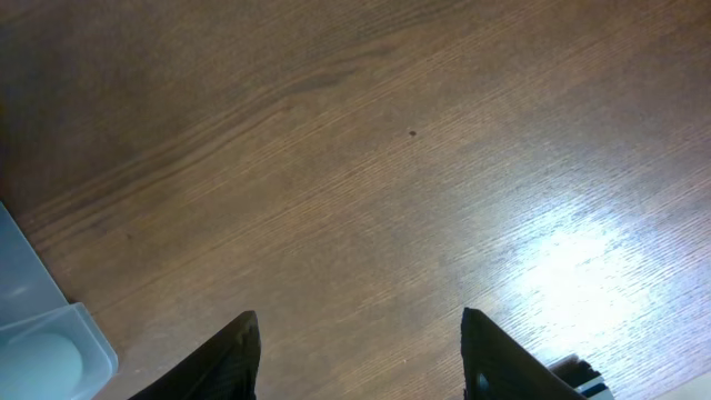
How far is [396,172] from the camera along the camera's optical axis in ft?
1.00

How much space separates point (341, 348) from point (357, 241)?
0.313ft

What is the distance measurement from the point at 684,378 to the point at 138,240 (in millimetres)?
491

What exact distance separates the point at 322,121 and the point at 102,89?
189 mm

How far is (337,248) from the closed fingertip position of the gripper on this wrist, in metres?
0.22

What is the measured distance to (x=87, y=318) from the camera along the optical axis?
316 millimetres

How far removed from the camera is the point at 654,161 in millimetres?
302

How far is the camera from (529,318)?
31.2cm

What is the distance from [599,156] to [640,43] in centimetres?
9.8

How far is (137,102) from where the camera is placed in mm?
304

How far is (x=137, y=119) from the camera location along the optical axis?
30.5 cm

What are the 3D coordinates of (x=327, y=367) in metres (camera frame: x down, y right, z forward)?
(0.148, -0.022, 0.317)

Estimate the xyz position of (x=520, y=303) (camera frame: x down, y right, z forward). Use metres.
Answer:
(0.091, 0.146, 0.311)

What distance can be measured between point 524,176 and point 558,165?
3.0cm

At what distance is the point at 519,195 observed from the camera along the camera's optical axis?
305 mm

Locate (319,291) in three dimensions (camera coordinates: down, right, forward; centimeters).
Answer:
(8.0, -2.8, 31.2)

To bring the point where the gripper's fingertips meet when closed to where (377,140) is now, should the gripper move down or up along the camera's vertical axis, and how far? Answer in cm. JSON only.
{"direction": "up", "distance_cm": 8.4}

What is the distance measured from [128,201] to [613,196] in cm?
41.6

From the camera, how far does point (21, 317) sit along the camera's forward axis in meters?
0.32

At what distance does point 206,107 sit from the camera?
30.4 centimetres

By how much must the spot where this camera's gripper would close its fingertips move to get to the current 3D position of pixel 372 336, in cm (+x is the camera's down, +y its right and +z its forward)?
(8.5, 1.8, 22.0)

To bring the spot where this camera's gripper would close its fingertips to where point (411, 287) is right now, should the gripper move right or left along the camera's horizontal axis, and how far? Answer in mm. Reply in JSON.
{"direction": "right", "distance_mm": 51}
